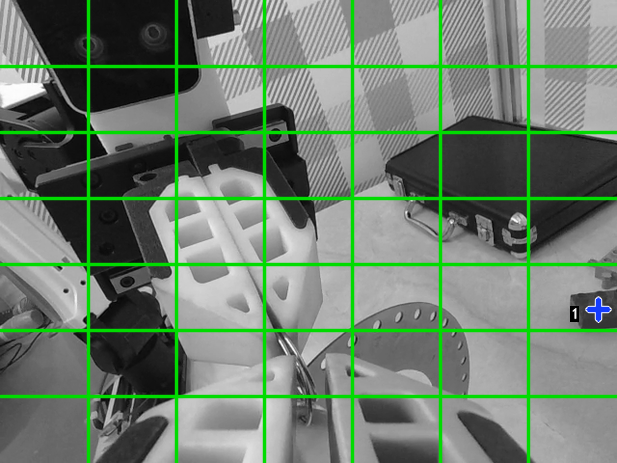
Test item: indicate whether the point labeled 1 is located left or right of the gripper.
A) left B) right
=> B
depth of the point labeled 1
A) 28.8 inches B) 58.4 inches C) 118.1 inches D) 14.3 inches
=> D
